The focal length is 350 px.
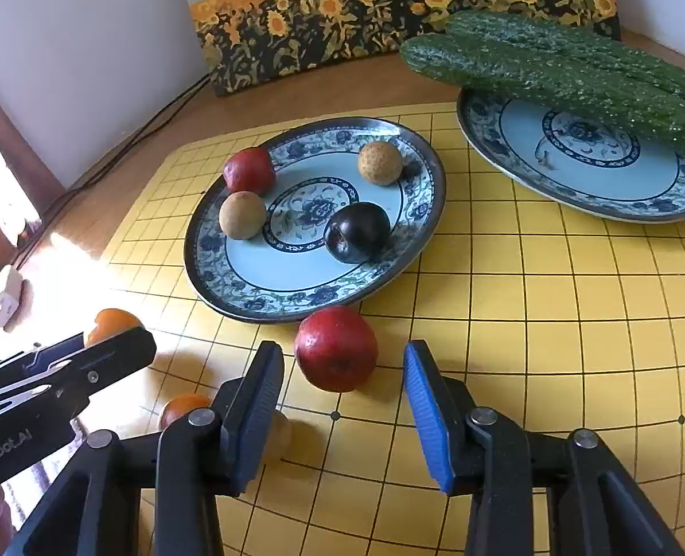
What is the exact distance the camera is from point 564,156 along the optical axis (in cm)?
16.0

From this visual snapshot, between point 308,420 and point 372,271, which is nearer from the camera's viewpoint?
point 308,420

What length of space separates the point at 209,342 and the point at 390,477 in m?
0.108

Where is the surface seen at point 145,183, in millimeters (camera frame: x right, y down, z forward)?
(-198, -92, 304)

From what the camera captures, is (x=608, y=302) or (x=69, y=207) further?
(x=69, y=207)

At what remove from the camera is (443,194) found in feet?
0.505

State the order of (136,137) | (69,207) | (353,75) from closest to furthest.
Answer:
(353,75)
(69,207)
(136,137)

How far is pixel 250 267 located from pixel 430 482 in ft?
0.438

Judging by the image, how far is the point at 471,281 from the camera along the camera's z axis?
0.145 meters

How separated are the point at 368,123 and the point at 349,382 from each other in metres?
0.161

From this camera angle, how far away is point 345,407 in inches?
5.14

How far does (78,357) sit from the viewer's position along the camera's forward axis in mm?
110

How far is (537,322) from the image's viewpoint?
0.125 m

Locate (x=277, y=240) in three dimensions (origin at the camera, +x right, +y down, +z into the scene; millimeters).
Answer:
(-35, -20, 187)

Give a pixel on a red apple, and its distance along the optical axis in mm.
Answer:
(336, 348), 116 mm

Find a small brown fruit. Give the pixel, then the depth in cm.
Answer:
[283,433], 11.5 cm

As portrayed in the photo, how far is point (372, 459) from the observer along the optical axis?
116 mm

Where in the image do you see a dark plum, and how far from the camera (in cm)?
(357,231), 14.2 cm

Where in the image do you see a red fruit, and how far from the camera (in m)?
(248, 169), 0.192 m

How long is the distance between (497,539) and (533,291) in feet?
0.367

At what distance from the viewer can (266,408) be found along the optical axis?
0.095 metres
